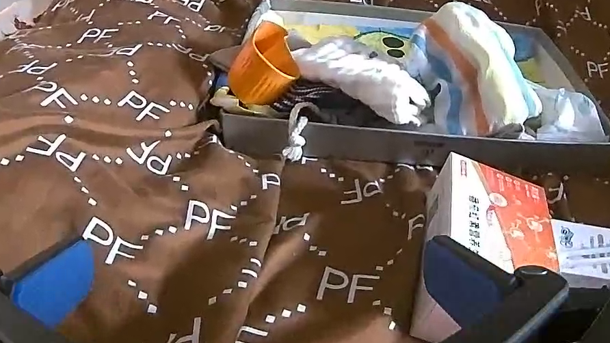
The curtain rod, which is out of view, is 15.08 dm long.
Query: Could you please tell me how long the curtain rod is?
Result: The curtain rod is 15.08 dm long.
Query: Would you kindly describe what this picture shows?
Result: A gripper's two dark and blue fingers reach over a brown surface printed with white letters, where a shallow grey box holds an orange object and assorted cloths, with a white and orange-red carton nearby.
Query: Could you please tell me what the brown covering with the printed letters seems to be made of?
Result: It seems to be made of fabric.
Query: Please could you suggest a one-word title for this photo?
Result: Clutter
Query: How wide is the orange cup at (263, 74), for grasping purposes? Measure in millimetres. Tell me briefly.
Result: The span of the orange cup at (263, 74) from edge to edge is 50 millimeters.
